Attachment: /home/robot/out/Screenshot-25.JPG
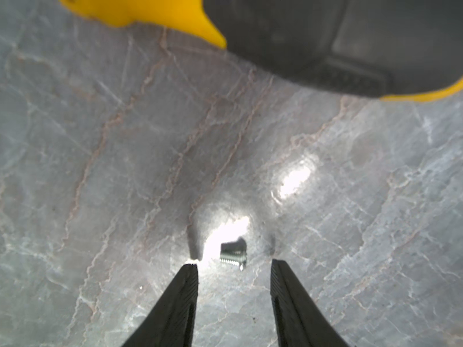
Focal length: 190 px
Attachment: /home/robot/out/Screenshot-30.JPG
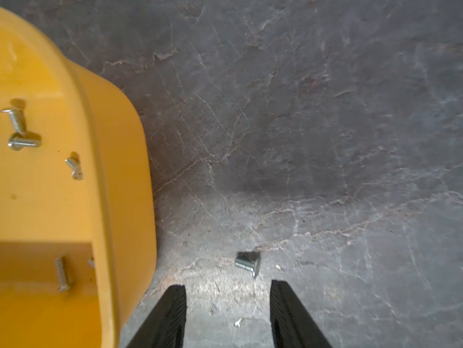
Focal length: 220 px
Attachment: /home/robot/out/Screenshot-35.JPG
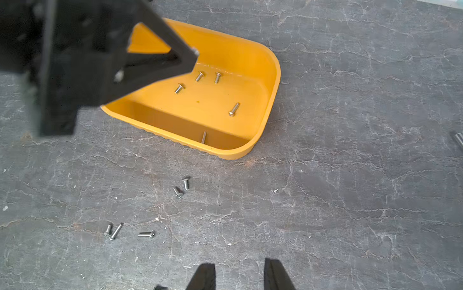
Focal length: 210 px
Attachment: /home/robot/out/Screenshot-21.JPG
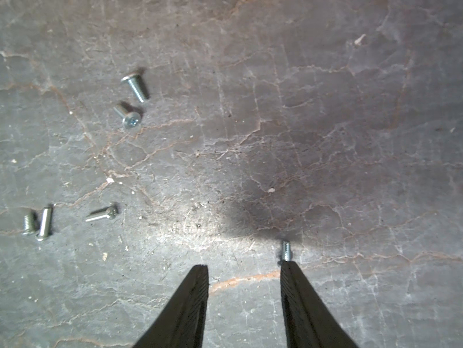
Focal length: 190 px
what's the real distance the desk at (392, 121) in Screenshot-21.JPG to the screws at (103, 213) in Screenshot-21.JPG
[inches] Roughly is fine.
8

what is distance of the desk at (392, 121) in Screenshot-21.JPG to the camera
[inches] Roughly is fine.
4

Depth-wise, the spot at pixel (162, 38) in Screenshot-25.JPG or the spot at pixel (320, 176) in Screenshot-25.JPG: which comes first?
spot at pixel (162, 38) in Screenshot-25.JPG

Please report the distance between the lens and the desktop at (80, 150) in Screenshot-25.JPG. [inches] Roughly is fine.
3

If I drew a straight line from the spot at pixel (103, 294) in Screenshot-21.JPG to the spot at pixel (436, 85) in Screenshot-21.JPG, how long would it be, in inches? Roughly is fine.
10

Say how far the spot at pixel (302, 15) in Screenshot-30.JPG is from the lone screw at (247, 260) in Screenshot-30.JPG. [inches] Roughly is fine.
5

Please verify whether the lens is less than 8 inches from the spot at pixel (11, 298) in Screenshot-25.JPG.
yes

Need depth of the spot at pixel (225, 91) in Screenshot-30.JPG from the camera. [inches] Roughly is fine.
5

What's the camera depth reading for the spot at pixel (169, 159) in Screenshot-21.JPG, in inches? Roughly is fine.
5

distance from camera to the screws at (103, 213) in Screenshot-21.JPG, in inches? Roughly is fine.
6

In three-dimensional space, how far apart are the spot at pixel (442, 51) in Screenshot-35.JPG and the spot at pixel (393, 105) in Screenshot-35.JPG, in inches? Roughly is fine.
6

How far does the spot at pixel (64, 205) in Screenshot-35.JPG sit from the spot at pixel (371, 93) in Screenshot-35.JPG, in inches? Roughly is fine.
20

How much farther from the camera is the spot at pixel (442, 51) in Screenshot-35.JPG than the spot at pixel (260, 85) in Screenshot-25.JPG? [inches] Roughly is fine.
12

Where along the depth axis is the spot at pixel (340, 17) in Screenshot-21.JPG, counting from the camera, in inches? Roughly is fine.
4

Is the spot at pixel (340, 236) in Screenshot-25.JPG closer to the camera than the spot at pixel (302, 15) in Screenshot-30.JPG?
yes

